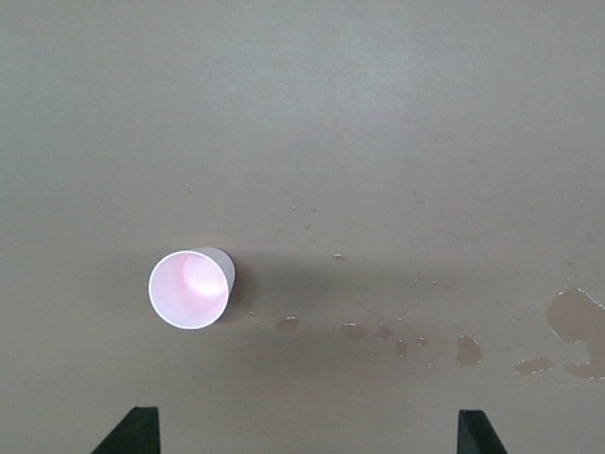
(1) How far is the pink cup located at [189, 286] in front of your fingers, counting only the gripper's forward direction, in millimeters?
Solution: 388
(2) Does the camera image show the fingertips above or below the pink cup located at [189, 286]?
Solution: Below.
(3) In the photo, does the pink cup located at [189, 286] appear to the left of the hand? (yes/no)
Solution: Yes.
